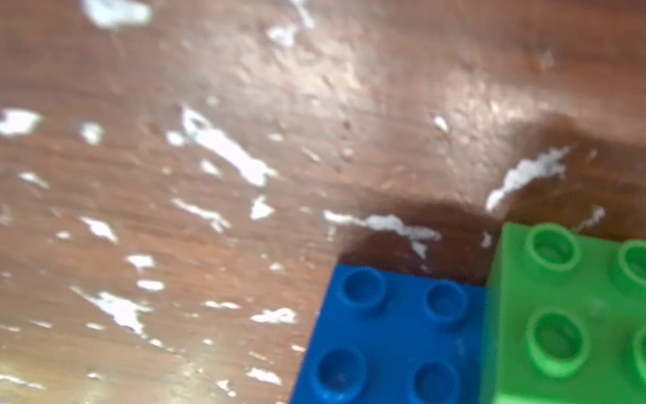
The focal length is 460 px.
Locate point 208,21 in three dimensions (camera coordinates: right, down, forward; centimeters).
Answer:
(-1.4, -2.3, 7.2)

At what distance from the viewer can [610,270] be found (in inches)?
2.72

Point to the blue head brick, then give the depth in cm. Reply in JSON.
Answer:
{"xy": [393, 353], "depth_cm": 8.5}

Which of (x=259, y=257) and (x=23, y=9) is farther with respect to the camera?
(x=259, y=257)

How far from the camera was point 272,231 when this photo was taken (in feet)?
0.33

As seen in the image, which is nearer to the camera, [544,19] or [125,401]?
[544,19]

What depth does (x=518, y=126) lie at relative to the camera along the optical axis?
0.218 feet

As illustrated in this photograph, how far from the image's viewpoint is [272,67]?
0.242 feet

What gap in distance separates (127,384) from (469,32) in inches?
6.03

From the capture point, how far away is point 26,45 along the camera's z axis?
0.09 meters

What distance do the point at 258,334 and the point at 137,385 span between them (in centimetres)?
6.0

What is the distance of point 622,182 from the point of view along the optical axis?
6.7 cm

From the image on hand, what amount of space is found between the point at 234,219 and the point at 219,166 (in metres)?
0.01

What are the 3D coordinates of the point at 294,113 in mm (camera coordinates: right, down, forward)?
(-3, -13, 78)

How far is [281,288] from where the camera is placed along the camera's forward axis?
0.367 feet

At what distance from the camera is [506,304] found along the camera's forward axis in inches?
2.72

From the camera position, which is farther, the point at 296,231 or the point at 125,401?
the point at 125,401

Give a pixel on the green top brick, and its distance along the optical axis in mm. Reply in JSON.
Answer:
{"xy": [594, 323], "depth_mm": 65}

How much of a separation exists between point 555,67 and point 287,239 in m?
0.06
